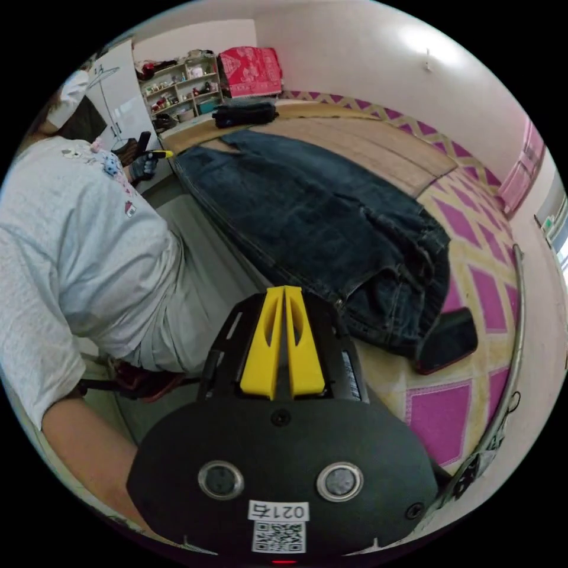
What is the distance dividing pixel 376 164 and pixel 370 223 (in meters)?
0.390

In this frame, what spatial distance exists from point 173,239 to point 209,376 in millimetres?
501

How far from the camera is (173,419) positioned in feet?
0.127

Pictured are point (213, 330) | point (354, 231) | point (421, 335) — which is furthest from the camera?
point (213, 330)

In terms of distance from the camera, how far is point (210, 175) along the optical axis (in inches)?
16.93

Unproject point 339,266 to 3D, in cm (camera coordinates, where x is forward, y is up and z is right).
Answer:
(24.8, 3.3, 8.4)

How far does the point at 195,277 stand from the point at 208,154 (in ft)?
1.676

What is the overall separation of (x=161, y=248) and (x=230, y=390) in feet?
1.489

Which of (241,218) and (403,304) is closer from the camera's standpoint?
(403,304)

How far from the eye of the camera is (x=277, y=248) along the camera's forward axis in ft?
0.939

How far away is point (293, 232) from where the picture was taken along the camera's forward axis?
29.4cm

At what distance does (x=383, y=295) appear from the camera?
211 millimetres

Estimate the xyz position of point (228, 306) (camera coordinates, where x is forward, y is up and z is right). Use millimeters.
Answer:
(399, -46, -143)

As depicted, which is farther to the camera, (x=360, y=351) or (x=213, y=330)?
(x=213, y=330)

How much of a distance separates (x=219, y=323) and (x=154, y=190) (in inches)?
111.94

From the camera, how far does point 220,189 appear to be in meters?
0.387

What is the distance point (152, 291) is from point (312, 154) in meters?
0.620

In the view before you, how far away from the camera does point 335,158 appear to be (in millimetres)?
429

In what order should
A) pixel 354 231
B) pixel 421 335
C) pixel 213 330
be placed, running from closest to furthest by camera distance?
pixel 421 335 → pixel 354 231 → pixel 213 330

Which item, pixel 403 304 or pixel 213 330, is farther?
pixel 213 330

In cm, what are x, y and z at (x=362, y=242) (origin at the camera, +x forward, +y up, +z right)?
(25.7, 7.5, 13.0)

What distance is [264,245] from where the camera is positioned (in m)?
0.294

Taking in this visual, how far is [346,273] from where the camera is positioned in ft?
0.785
